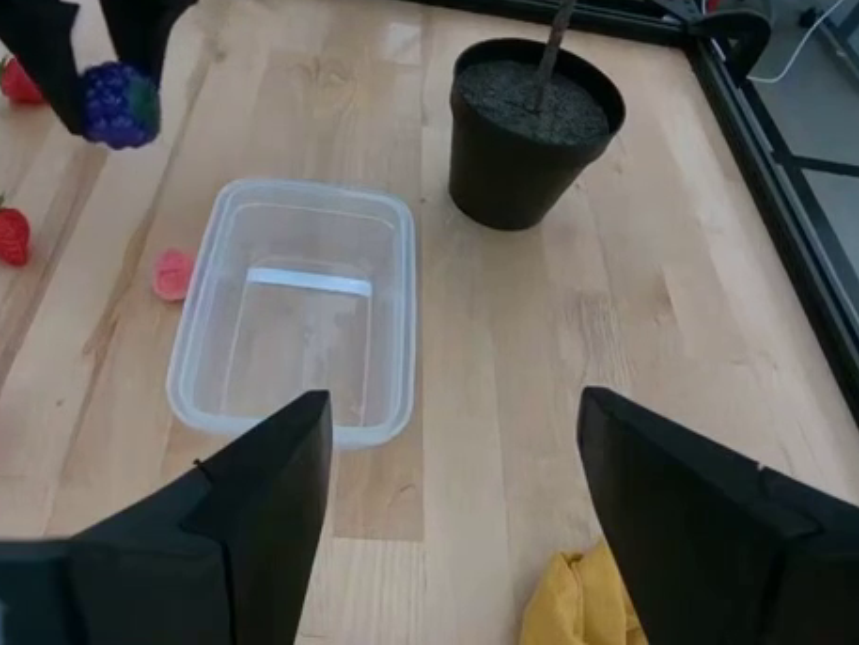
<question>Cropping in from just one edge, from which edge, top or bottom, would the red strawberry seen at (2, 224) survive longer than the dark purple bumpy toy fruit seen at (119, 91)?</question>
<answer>top</answer>
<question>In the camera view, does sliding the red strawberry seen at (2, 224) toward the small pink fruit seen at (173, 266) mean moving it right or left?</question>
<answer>right</answer>
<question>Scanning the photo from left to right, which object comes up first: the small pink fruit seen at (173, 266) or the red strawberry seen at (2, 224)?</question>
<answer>the red strawberry</answer>
